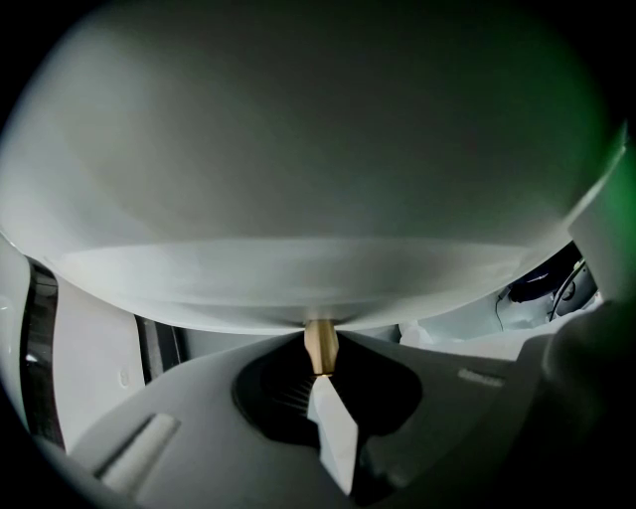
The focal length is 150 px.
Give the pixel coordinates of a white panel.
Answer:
(299,289)

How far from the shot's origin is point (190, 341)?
57.9 centimetres
